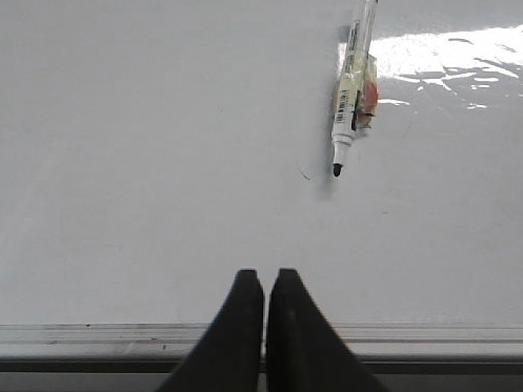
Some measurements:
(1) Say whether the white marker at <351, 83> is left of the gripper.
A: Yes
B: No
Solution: B
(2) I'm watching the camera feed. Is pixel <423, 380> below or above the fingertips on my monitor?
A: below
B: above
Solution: A
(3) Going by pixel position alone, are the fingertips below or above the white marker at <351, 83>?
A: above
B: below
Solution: B
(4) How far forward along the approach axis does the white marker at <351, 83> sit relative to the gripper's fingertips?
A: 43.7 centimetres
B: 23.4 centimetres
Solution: B
